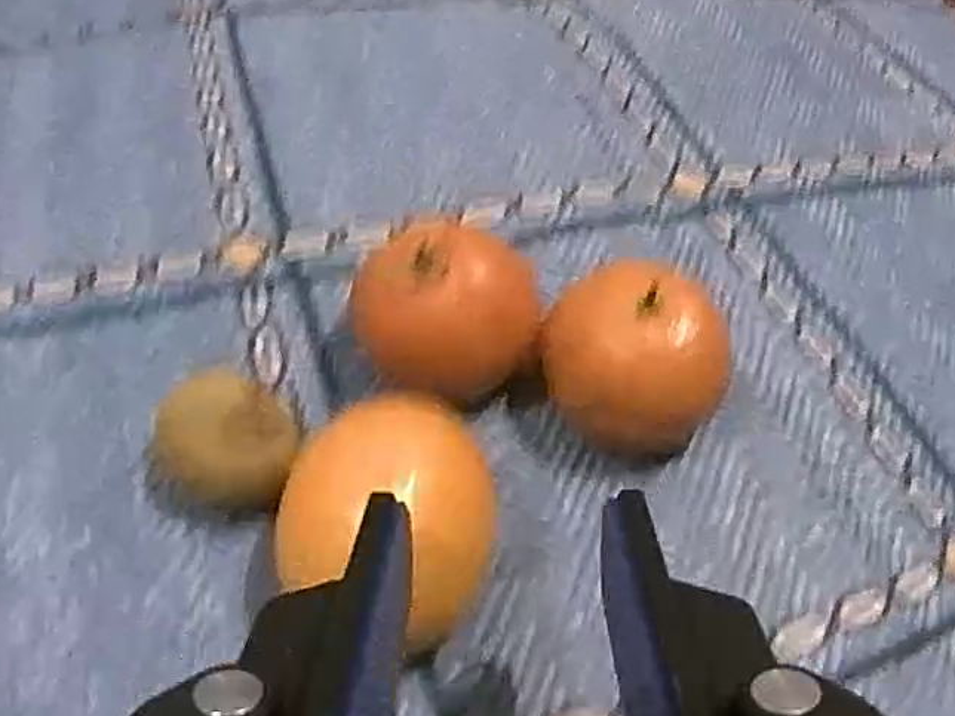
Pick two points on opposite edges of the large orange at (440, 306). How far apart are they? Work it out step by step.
Physical size ≈ 3.8 cm
Edge pixels: (353, 282), (536, 333)
Apparent size = sqrt((536 - 353)^2 + (333 - 282)^2) = 190 px
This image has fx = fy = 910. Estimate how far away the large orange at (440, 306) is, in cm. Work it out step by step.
Depth = focal length * physical size / apparent size = 910 * 3.8 / 190 = 18.2 cm
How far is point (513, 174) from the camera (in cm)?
25.0
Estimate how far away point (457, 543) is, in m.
0.14
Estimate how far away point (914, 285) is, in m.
0.24
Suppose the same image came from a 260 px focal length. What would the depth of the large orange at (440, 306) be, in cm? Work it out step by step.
Depth = focal length * physical size / apparent size = 260 * 3.8 / 190 = 5.2 cm
